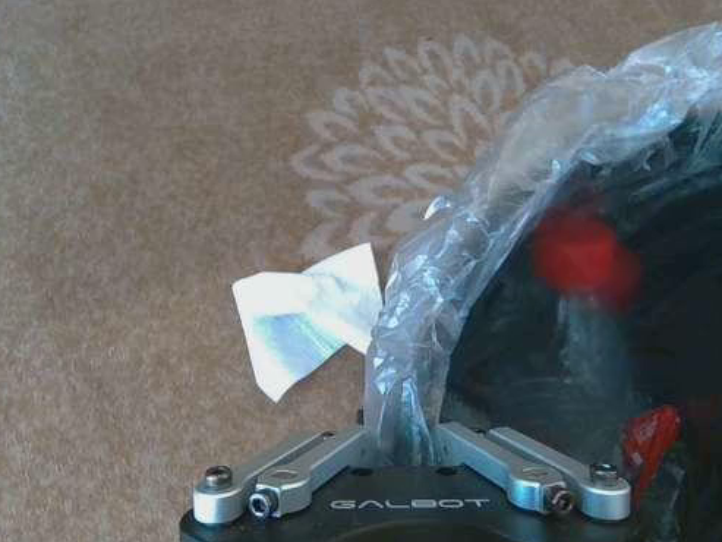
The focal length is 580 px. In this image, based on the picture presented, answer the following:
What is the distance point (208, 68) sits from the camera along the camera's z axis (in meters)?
0.622

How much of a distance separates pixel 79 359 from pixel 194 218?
16.0 cm

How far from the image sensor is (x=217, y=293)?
1.701 ft

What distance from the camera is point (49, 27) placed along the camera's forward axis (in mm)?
610

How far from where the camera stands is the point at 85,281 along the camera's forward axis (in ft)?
1.649

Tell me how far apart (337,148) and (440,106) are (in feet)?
0.446

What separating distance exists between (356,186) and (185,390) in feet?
0.849

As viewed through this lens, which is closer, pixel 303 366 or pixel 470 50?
pixel 303 366

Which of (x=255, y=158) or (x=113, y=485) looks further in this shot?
(x=255, y=158)

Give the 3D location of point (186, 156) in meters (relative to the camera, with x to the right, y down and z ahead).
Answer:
(-0.172, -0.113, 0.572)

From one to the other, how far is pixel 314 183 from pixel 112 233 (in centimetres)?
19.6

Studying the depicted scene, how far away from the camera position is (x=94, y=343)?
48.2cm

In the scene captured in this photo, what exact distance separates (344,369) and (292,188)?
0.191 metres

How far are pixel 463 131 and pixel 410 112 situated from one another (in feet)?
0.204

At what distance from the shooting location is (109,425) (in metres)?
0.457

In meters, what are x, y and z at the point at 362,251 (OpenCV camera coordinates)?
(0.001, -0.018, 0.535)

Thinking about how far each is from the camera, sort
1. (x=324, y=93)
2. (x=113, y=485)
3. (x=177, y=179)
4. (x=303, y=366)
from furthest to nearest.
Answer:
1. (x=324, y=93)
2. (x=177, y=179)
3. (x=303, y=366)
4. (x=113, y=485)

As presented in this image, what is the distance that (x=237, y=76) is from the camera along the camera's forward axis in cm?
62.3

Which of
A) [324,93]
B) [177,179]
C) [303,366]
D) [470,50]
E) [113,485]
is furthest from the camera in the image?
[470,50]

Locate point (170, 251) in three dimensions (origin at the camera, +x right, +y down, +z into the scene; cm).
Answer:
(-17.4, -1.8, 52.8)

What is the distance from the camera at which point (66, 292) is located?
1.628ft

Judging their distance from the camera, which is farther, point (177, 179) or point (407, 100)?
point (407, 100)

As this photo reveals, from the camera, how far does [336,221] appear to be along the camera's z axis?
569 mm
